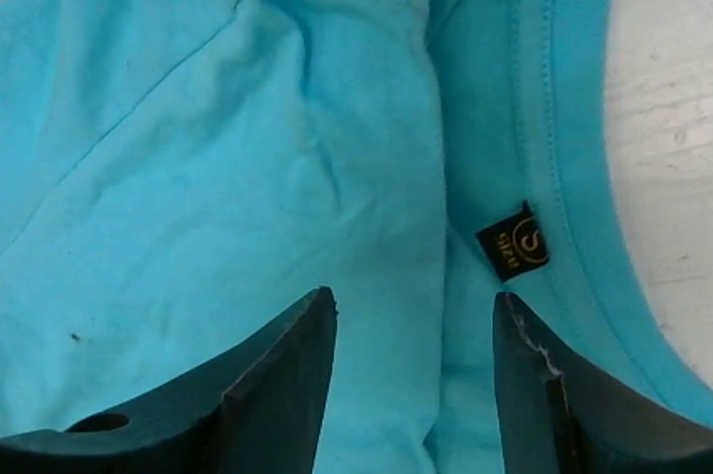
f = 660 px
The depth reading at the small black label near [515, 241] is 178 mm.
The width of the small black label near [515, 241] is 16 mm.
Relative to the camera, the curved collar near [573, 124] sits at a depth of 168 mm.
